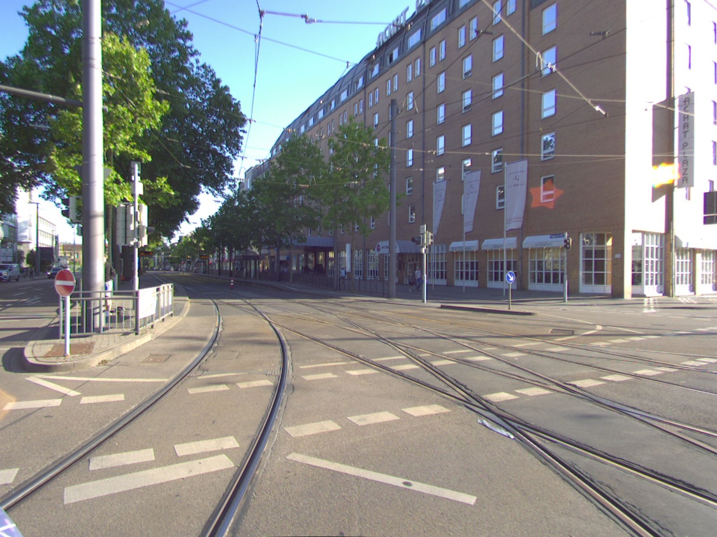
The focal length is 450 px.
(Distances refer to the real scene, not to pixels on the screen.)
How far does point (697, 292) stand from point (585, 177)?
11.5m

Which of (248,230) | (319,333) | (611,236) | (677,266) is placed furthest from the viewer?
(248,230)

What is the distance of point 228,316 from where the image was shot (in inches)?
639

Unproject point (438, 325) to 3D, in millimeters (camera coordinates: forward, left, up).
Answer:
(14190, -2473, -1730)

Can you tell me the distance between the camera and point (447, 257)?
1560 inches

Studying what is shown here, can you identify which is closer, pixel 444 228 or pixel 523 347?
pixel 523 347

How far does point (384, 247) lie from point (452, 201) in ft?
38.5

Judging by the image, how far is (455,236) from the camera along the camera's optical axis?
38751 millimetres

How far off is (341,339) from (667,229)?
89.3 feet

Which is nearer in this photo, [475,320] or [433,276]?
[475,320]

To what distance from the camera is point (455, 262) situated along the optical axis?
3910 centimetres

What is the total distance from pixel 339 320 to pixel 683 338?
9.45 m

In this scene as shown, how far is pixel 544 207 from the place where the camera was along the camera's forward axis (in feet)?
102

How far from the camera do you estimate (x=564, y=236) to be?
2975 centimetres

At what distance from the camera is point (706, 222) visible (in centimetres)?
2649

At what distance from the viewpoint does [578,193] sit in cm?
2888

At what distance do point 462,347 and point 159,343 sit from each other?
661cm

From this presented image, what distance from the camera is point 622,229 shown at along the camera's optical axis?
26.5 m

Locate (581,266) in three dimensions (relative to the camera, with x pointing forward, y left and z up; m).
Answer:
(28.88, -13.75, 0.10)

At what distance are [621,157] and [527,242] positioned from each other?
306 inches

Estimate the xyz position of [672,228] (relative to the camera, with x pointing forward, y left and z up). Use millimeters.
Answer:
(29296, -19340, 2452)

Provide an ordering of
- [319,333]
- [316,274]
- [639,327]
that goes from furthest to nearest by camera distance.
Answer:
1. [316,274]
2. [639,327]
3. [319,333]

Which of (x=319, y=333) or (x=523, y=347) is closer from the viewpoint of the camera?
(x=523, y=347)
